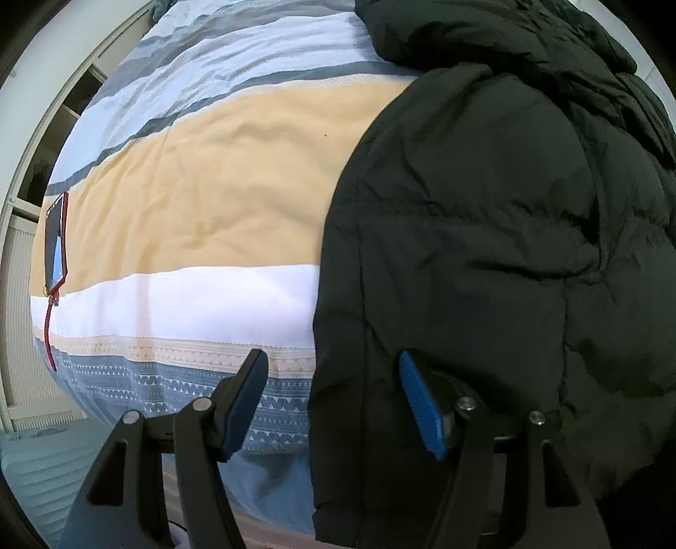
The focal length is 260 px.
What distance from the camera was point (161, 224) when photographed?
0.592 feet

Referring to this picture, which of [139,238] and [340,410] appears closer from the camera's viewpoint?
[340,410]

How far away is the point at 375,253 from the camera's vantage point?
0.123m

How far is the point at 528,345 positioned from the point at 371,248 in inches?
3.48

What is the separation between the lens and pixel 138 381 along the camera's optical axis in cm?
16.2

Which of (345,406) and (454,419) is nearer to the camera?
(454,419)

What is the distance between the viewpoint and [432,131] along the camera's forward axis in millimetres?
109

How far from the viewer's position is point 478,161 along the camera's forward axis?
0.101m

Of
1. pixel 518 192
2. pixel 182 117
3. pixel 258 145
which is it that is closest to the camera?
pixel 518 192

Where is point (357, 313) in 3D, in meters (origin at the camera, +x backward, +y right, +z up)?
(-0.121, 0.010, -0.015)

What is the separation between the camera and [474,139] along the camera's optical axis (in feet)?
0.334

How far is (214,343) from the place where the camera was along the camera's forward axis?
15.5 centimetres

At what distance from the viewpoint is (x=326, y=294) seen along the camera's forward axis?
5.05 inches

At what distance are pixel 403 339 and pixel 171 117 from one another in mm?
311

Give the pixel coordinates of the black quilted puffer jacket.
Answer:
[486, 237]

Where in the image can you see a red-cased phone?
[56, 243]

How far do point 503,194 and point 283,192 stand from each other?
133 mm

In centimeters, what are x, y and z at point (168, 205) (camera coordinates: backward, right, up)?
(-18.2, -14.2, 6.6)

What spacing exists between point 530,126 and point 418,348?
0.133m
